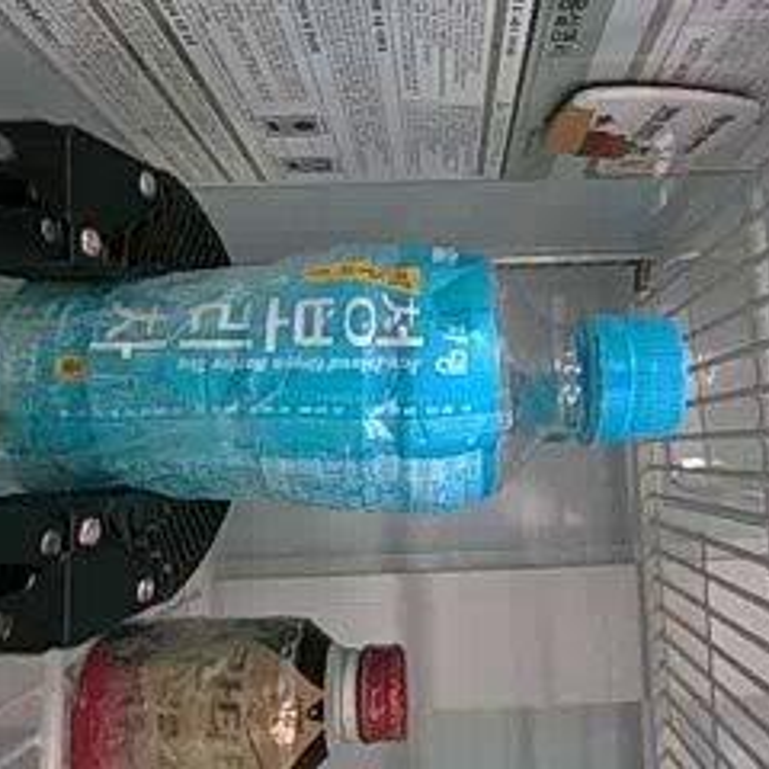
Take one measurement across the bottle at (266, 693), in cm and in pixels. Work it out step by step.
True size ≈ 12.5 cm
Endpoints: (75, 693), (405, 693)
Apparent size = 405 - 75 = 330 px
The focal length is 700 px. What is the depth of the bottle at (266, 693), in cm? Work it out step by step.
Distance = focal length × true size / apparent size = 700 × 12.5 / 330 = 26.5 cm
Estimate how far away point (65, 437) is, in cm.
13.2
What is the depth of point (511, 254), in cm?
42.0
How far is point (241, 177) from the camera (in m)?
0.294
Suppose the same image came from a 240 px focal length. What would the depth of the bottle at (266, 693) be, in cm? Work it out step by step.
Distance = focal length × true size / apparent size = 240 × 12.5 / 330 = 9.1 cm
